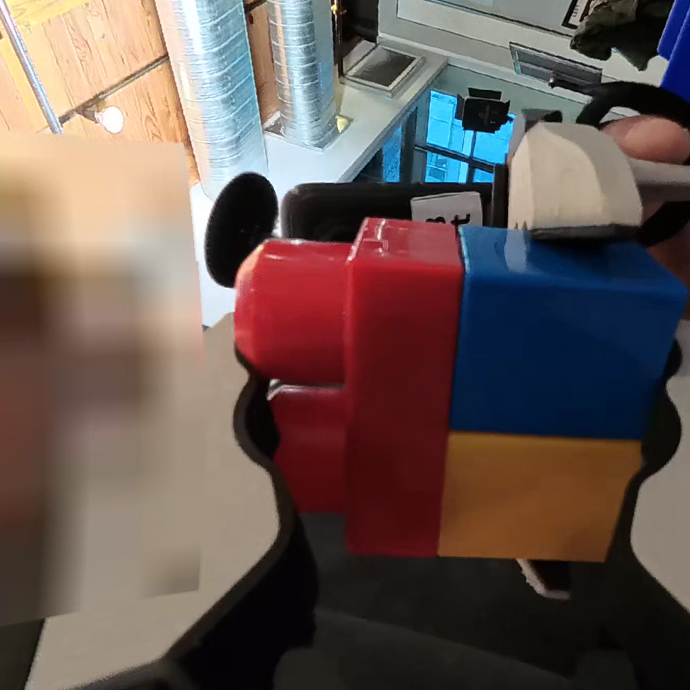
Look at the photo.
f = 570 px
**Question:** Which lies at the greater depth: point <482, 467> or point <487, 645>?
**Answer:** Point <487, 645>.

**Question:** please estimate depth for point <613, 403>
**Answer:** 98mm.

**Question:** Is the gap between the camera and point <358, 421> smaller than 70mm? Answer yes or no.
**Answer:** No.

**Question:** ok so point <288, 20> and point <666, 532>, which one is further away from the camera in this shot
**Answer:** Point <288, 20>.

**Question:** I want to know how far point <268, 207> is from the camera.
**Answer:** 2031mm.

**Question:** What's the 3D distance point <487, 645> to point <666, 532>?
**Answer:** 327mm.

